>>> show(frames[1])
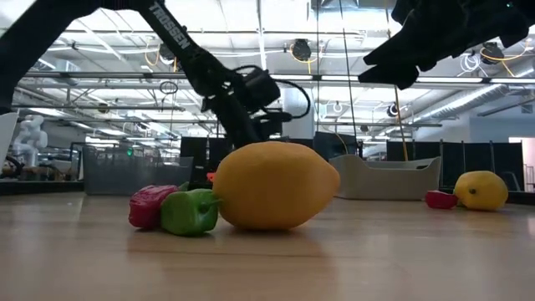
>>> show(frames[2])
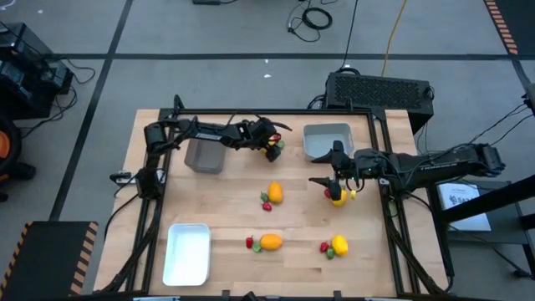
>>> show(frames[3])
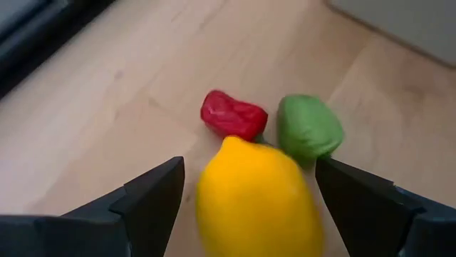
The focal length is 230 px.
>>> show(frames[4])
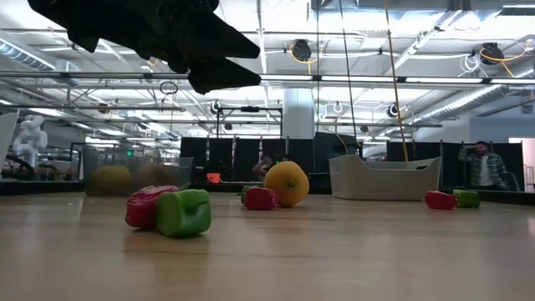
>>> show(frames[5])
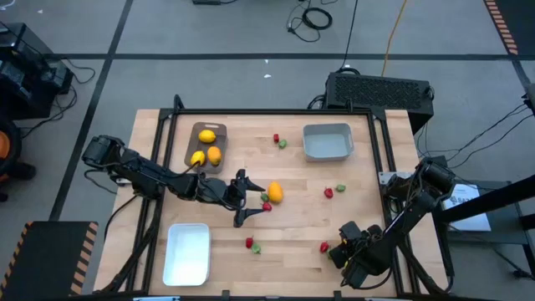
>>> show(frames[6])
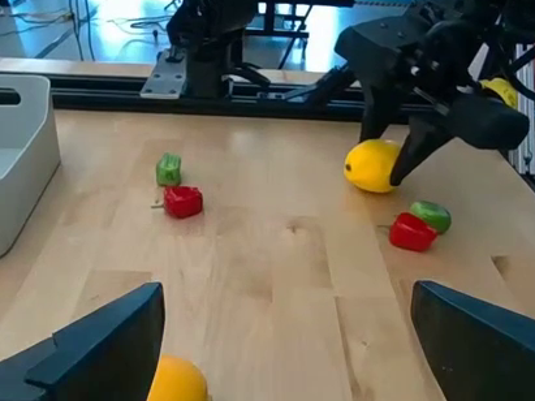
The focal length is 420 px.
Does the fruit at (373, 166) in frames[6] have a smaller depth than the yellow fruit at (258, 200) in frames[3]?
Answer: no
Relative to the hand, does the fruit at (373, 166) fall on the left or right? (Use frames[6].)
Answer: right
